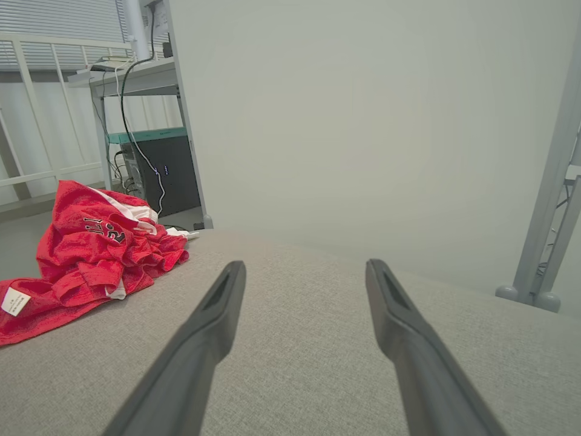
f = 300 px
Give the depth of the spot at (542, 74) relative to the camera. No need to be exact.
About 47 centimetres
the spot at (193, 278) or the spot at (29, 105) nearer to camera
The spot at (193, 278)
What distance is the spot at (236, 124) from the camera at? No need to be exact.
About 91 centimetres
